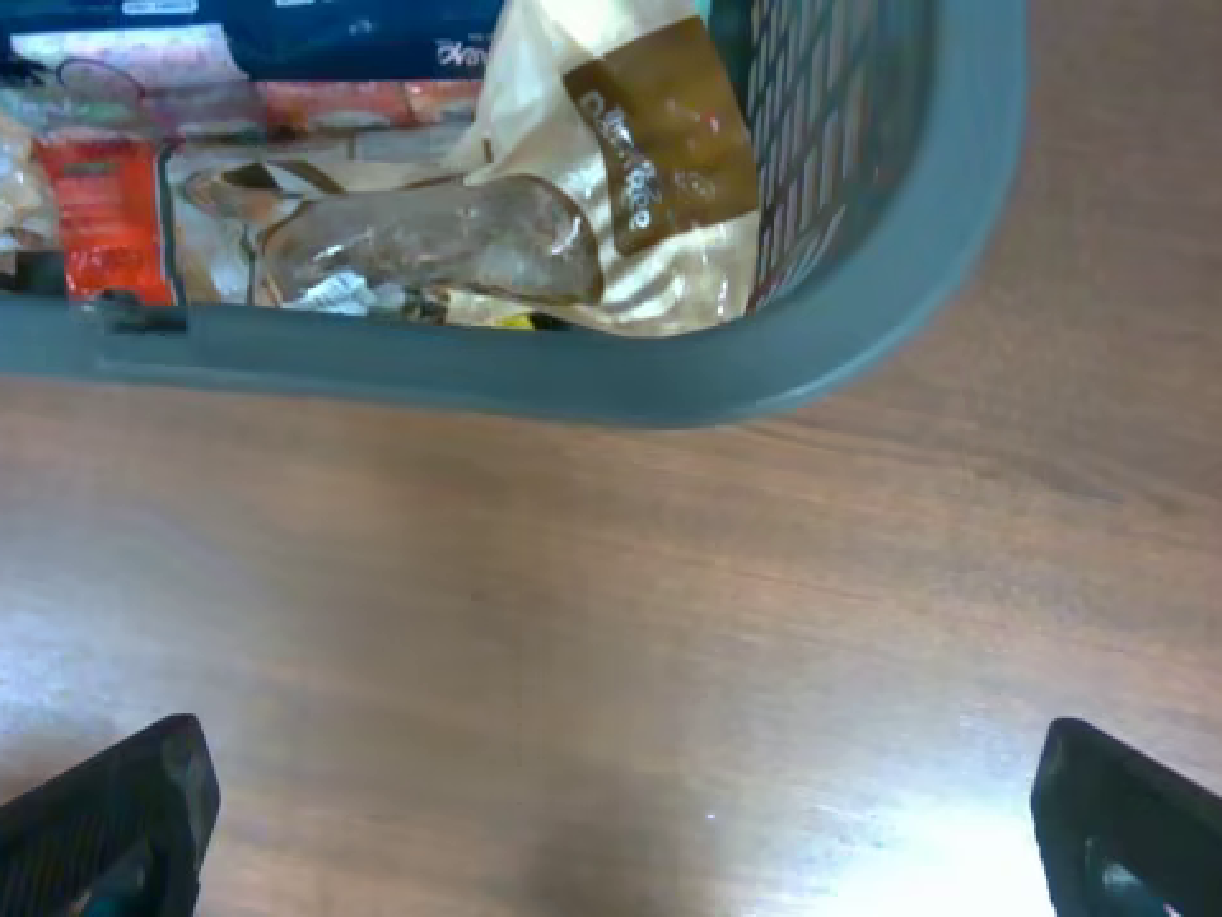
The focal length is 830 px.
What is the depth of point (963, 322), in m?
0.428
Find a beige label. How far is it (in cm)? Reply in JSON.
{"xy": [653, 100], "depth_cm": 28.6}
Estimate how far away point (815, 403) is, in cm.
42.9
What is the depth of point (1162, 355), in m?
0.421
